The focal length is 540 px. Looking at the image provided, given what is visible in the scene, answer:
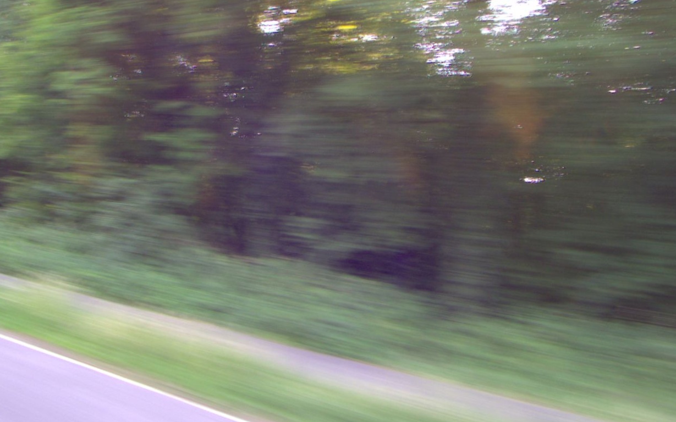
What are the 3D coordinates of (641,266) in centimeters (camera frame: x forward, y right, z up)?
(950, 496, -90)

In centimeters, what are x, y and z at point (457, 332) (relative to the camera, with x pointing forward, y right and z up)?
(931, 200, -197)

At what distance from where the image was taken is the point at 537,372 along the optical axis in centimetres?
770

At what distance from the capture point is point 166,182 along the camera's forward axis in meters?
13.2

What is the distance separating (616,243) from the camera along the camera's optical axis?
990 centimetres

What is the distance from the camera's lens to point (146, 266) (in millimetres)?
11829

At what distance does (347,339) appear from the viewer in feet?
27.9

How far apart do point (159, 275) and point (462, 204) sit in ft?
21.1

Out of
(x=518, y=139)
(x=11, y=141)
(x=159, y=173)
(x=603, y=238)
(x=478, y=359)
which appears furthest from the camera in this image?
(x=159, y=173)

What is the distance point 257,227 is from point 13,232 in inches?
294

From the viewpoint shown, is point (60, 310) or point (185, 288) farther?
point (185, 288)

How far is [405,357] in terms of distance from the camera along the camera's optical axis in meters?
8.88

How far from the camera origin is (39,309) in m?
6.60

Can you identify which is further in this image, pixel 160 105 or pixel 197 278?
pixel 160 105

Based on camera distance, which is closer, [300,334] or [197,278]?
[300,334]

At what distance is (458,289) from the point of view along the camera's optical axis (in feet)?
35.9

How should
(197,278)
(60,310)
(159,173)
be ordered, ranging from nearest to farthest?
1. (60,310)
2. (197,278)
3. (159,173)

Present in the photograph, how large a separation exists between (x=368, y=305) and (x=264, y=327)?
81.4 inches

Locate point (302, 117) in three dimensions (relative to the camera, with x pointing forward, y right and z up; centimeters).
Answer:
(1064, -71, 174)

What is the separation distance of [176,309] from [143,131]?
653 centimetres

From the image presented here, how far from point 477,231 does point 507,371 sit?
9.56 feet

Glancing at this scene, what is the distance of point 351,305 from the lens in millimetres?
10024

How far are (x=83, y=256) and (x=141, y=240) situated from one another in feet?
6.09
